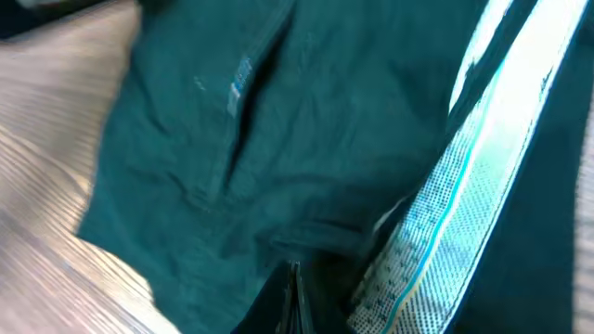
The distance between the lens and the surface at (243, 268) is 0.19 meters.
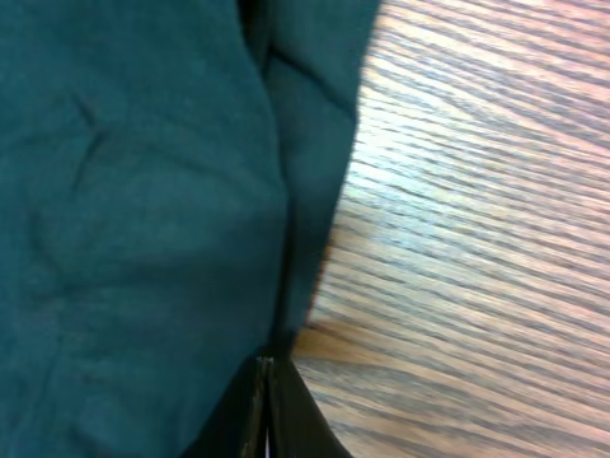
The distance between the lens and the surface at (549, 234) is 0.13 meters.
